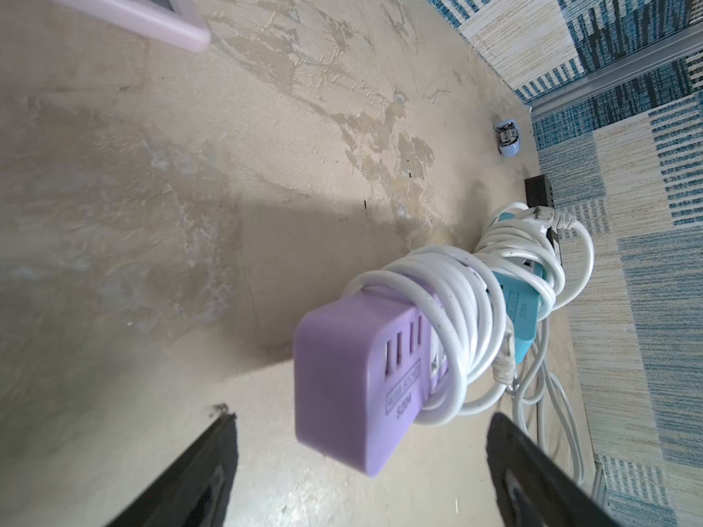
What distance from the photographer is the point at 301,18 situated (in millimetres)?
184

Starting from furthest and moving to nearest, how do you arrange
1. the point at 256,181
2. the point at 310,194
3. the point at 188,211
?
1. the point at 310,194
2. the point at 256,181
3. the point at 188,211

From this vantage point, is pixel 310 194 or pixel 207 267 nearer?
pixel 207 267

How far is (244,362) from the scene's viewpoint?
136mm

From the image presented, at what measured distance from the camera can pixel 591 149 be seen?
596 mm

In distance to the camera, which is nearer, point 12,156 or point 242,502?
point 12,156

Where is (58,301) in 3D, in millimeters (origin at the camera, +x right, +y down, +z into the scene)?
(-91, 11, 99)

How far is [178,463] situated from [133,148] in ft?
0.339

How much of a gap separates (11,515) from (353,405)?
0.096 m

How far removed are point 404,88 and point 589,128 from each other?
1.873ft

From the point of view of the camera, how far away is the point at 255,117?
0.154 metres

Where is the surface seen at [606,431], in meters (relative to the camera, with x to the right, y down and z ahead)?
(0.526, 0.323, 0.612)

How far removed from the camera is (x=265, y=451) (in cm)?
13.8

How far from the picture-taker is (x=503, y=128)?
1.381 ft

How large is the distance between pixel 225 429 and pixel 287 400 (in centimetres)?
6.1

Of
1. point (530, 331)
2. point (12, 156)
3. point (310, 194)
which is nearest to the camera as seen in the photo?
point (12, 156)

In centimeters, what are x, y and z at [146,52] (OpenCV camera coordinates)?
(-8.2, -7.9, 12.3)

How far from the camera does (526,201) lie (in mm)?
483

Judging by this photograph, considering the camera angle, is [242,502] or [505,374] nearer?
[242,502]

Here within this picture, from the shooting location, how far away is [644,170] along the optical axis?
0.541m

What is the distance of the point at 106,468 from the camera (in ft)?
0.337

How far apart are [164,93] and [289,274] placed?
0.089 m
